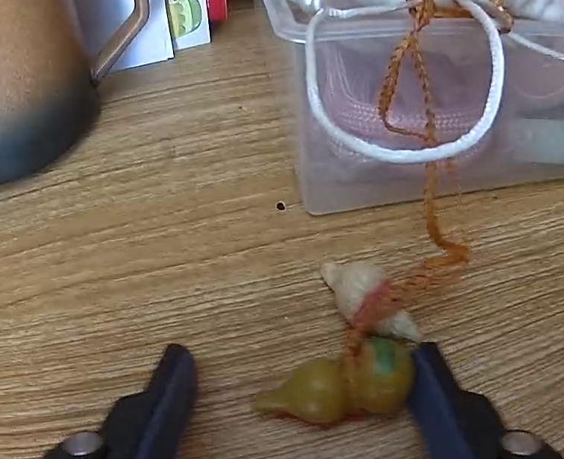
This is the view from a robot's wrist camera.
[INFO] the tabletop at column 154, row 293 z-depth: 144 mm
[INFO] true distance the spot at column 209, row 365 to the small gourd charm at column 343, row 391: 40 mm
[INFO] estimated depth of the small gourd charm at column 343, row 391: 111 mm
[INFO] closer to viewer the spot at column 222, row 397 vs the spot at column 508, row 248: the spot at column 222, row 397
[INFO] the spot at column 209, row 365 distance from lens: 127 mm
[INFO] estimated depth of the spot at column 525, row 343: 125 mm
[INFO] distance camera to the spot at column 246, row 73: 227 mm
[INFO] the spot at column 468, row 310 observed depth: 134 mm
